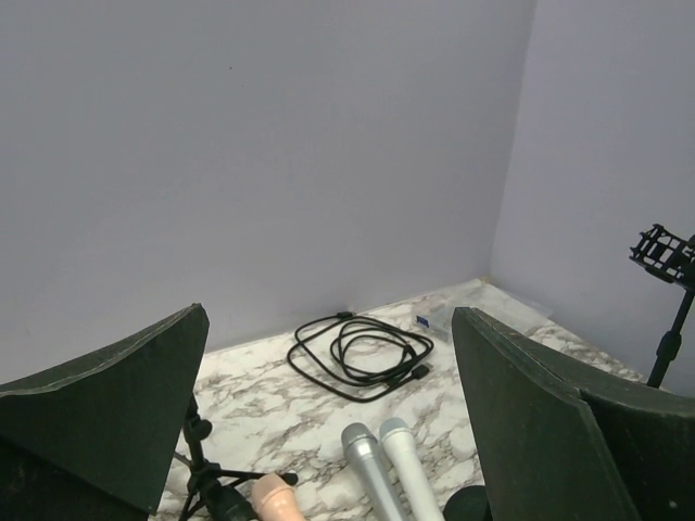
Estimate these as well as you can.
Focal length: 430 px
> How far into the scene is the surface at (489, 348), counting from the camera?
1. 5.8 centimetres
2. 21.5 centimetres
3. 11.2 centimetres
3. 11.2 centimetres
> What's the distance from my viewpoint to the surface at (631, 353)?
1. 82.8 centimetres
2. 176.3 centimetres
1. 82.8 centimetres
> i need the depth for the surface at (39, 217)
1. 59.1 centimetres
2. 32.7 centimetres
1. 59.1 centimetres
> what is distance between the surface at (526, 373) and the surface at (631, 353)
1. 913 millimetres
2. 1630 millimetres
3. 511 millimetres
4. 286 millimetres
1. 913 millimetres
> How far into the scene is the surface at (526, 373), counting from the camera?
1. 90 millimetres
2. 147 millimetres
1. 90 millimetres
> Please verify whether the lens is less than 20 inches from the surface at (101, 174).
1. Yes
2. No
2. No
